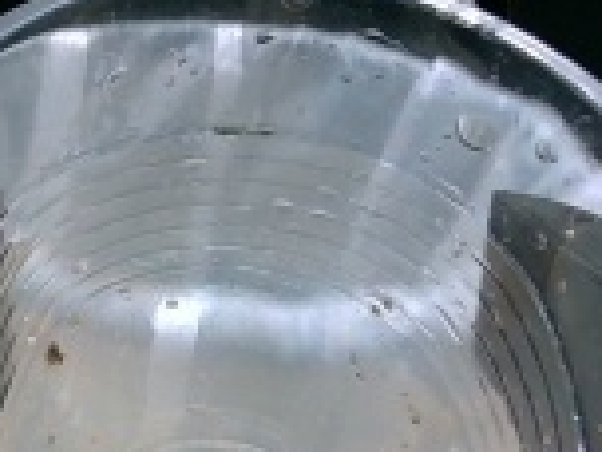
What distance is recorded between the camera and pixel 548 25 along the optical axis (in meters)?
1.749

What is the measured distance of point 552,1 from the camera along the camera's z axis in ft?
5.653

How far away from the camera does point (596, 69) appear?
5.712ft

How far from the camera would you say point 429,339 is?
0.145m

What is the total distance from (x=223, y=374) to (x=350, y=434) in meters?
0.025

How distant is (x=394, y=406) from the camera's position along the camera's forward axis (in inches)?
5.93

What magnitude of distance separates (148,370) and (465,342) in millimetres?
58

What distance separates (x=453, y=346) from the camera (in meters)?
0.141

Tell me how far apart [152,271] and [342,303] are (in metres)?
0.034

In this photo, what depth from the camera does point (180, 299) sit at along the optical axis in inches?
6.26

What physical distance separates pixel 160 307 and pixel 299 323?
0.026m

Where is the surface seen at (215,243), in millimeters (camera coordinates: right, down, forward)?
(-16, 3, 156)

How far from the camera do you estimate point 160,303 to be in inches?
6.18

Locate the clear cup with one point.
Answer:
[291,331]

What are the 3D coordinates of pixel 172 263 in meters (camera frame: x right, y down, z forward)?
(-0.024, 0.007, 0.155)
